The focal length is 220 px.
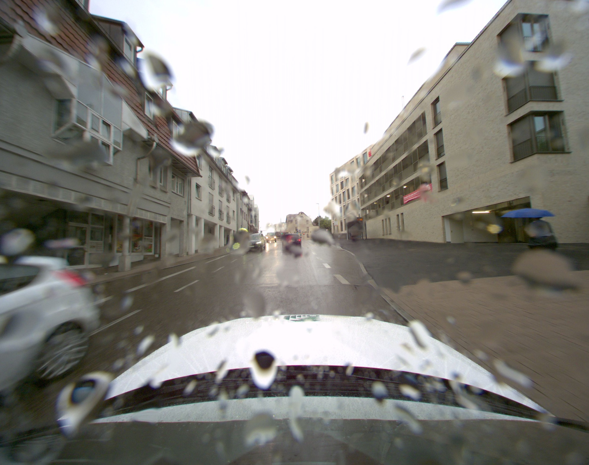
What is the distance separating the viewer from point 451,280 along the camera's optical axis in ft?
19.8

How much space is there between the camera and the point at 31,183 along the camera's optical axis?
6918mm

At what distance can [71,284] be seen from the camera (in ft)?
8.62

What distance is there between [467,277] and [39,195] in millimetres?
13505

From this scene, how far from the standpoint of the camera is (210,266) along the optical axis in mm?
10777

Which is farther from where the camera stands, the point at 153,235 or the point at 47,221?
the point at 153,235

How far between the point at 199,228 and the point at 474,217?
24.0 meters

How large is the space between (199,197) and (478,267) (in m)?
19.7

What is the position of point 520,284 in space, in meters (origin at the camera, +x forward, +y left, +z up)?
(5.20, -5.23, -1.24)

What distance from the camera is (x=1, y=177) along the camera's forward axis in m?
6.21

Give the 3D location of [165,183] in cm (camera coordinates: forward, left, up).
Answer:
(1384, 834, 298)

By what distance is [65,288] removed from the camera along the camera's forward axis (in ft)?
8.32

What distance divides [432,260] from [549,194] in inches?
320

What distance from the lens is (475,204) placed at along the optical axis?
613 inches

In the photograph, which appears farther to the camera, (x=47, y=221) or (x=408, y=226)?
(x=408, y=226)

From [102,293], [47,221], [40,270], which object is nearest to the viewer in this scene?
[40,270]

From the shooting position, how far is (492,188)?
1424 centimetres

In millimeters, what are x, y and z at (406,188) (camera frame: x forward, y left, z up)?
(27744, -13529, 5290)

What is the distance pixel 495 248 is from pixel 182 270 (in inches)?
605

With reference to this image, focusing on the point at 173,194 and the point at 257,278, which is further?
the point at 173,194

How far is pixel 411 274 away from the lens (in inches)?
290

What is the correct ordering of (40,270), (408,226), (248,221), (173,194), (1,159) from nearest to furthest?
(40,270) → (1,159) → (173,194) → (408,226) → (248,221)

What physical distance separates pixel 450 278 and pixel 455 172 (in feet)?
48.3
